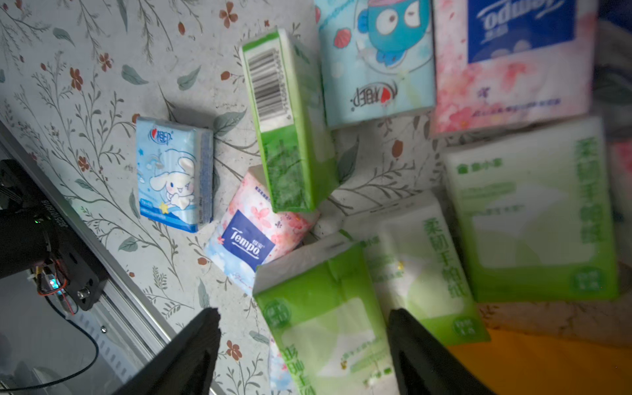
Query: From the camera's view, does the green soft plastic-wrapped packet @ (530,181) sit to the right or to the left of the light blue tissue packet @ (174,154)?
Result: Right.
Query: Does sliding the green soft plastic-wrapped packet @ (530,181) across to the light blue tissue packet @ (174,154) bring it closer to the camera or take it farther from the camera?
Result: Farther.
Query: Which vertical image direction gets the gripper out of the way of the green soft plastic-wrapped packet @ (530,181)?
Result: Down.
